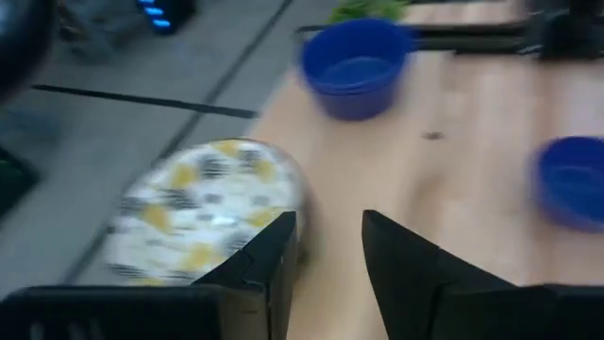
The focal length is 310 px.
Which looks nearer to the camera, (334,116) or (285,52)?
(334,116)

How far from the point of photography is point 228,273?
0.063 m

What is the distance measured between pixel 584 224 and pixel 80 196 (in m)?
2.487

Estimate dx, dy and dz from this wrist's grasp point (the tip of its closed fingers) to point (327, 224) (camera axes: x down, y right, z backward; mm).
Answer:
(26, 11, -161)

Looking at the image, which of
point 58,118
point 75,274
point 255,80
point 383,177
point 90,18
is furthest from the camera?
point 90,18

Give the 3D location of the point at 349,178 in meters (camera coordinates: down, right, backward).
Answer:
(0.005, 0.043, -0.294)

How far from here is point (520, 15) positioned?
576 millimetres

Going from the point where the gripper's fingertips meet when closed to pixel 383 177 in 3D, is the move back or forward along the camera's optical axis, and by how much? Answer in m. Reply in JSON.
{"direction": "forward", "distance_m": 0.175}

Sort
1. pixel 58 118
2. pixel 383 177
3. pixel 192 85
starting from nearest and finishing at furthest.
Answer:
pixel 383 177 → pixel 192 85 → pixel 58 118

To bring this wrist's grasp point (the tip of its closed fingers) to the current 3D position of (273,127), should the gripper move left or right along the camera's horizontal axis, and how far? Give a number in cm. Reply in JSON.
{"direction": "left", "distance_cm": 4.7}

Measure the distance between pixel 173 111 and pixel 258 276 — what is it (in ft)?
8.430

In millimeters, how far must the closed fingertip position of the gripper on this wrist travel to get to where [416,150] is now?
212

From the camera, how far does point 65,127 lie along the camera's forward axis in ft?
8.718

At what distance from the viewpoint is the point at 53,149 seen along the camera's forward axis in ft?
8.171

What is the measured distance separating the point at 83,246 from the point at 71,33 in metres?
2.723

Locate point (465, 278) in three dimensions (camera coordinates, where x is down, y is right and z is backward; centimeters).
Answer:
(2.1, 3.3, -6.1)

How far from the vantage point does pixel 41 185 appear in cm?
222.9

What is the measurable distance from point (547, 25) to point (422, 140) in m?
0.389

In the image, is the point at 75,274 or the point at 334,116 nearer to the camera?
the point at 334,116

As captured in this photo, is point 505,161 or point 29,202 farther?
point 29,202

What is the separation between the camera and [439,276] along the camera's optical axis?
0.062 m

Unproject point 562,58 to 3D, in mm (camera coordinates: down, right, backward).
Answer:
(-192, 430, -504)

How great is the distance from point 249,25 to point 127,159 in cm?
171.2

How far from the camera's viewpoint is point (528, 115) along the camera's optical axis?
45.5cm

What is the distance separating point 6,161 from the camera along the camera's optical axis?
202.5 centimetres

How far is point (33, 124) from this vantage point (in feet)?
9.060

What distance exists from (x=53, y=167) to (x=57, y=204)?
18.24 inches
